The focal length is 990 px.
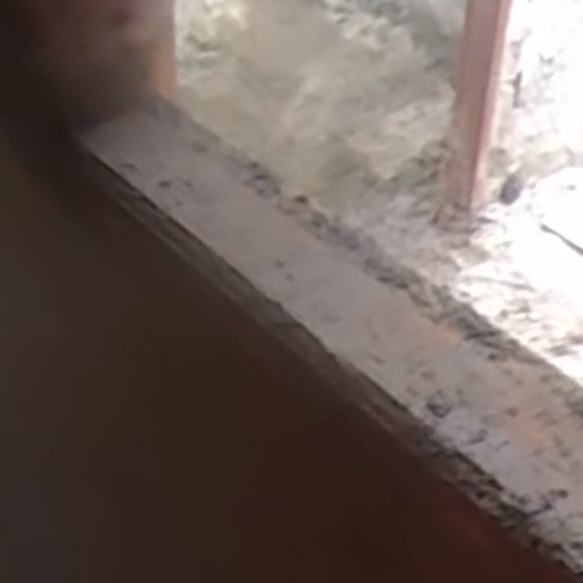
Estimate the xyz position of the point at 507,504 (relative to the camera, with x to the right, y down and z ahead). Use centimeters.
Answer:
(9.9, 9.7, 45.7)

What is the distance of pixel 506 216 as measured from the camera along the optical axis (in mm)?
2738

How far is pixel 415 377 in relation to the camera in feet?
1.684

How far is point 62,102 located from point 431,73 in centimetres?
227.3

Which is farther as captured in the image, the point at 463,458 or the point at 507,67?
the point at 507,67

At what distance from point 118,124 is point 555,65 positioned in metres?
2.013

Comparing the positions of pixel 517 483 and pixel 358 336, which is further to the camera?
pixel 358 336

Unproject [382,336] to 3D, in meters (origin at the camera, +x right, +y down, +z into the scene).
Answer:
(0.049, 0.024, 0.535)

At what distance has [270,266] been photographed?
58.4 centimetres

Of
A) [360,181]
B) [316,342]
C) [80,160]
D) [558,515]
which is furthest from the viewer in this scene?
[360,181]

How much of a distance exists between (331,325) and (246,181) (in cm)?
16.6

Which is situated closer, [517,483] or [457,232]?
[517,483]

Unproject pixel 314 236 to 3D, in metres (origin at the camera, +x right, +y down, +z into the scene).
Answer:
(0.014, -0.034, 0.621)

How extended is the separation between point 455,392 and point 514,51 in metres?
1.913

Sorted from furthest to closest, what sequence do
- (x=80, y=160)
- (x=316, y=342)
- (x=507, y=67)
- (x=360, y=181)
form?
(x=360, y=181) > (x=507, y=67) > (x=80, y=160) > (x=316, y=342)

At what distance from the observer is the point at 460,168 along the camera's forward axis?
2.584m

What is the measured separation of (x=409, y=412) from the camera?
497mm

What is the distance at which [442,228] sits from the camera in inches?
102.59

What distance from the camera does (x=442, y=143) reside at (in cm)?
274.5

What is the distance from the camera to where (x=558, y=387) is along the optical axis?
52.7 centimetres

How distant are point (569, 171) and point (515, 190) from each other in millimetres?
197

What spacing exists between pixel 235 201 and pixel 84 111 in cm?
15.2

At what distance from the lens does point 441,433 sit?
0.485m
